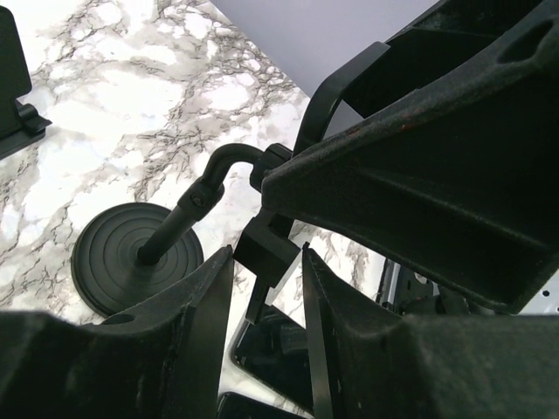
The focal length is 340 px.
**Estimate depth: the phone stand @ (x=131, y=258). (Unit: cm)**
30 cm

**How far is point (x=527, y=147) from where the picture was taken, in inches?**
3 in

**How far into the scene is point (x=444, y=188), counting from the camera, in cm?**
9 cm

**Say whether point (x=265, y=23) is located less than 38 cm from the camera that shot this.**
no

